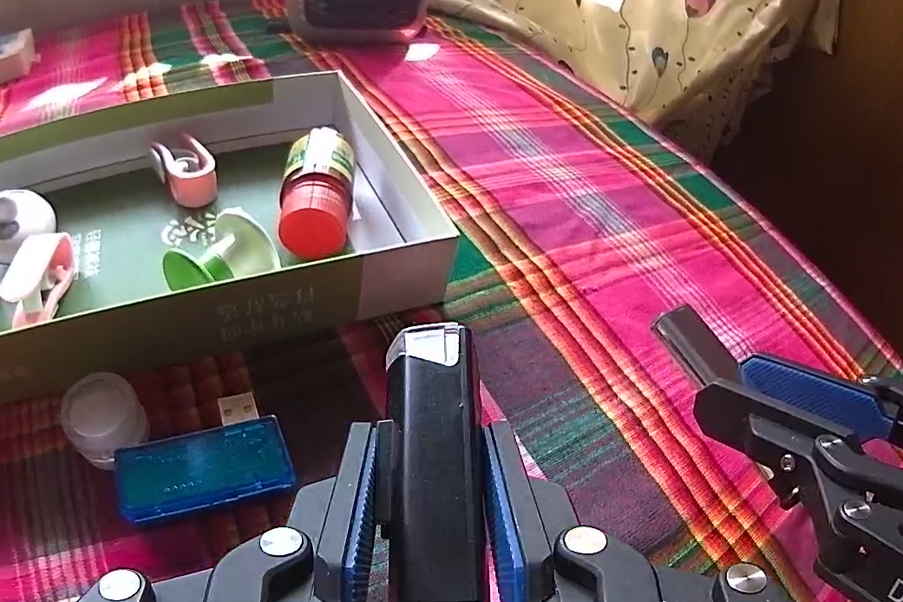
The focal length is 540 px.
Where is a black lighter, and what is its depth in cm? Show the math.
Location: (434, 474)
Edge pixels: (393, 478), (483, 475)
Apparent span = √((483 − 393)² + (478 − 475)²) = 90 px
Real span ≈ 1.8 cm
Distance from the camera = focal length × real span / apparent span = 540 × 1.8 / 90 = 10.8 cm
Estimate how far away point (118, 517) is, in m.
0.134
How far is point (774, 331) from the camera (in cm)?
23.4
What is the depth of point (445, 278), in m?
0.205
